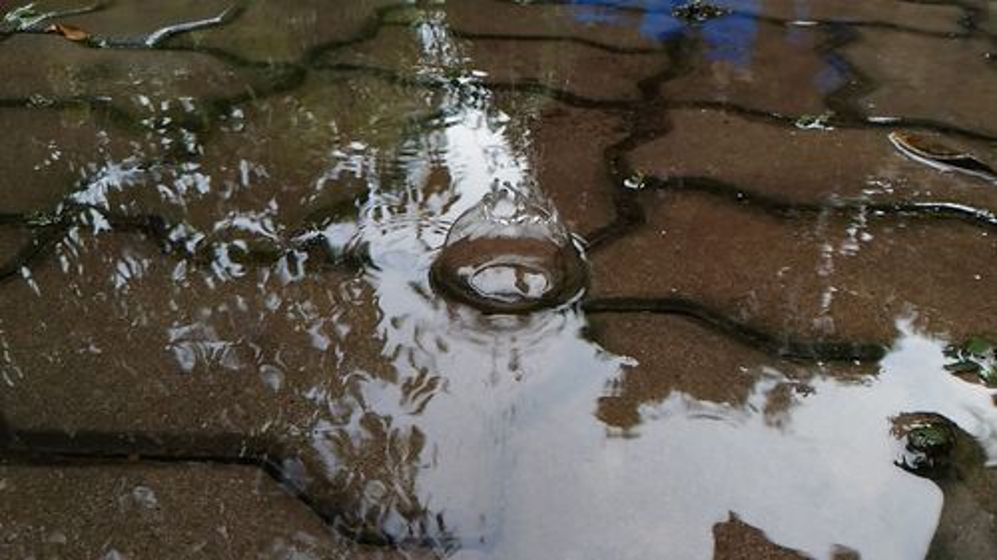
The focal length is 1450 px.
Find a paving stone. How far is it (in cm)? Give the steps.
Pixel: (511, 60)
Endpoints: (332, 52), (663, 68)
Size in pixels = sqrt((663 - 332)**2 + (68 - 52)**2) = 331 px
Real size ~ 20.0 cm
Depth = focal length * real size / size in pixels = 1450 * 20.0 / 331 = 87.6 cm
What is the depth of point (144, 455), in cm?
53.1
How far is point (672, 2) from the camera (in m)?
1.002
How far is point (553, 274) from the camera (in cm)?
61.8
